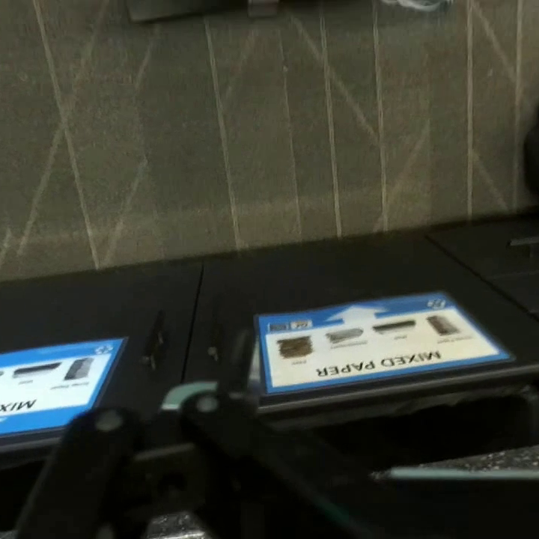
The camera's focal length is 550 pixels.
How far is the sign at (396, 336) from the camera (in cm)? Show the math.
Physical span ≈ 28.0 cm
Opposite edges: (262, 355), (477, 326)
Span in pixels = √((477 − 262)² + (355 − 326)²) = 217 px
Depth = focal length × physical span ÷ span in pixels = 550 × 28.0 ÷ 217 = 71.0 cm
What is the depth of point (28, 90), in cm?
107.2
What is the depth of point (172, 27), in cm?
106.5
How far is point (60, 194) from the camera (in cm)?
114.2
